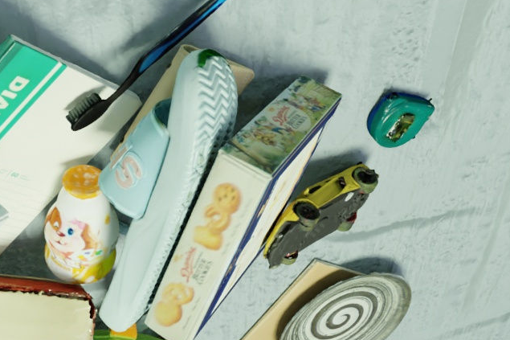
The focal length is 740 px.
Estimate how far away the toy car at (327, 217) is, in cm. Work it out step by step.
Edge pixels: (264, 245), (378, 179)
Actual size ≈ 12.5 cm
Size in pixels = √((378 − 264)² + (245 − 179)²) = 132 px
Distance = focal length × actual size / size in pixels = 740 × 12.5 / 132 = 70.1 cm
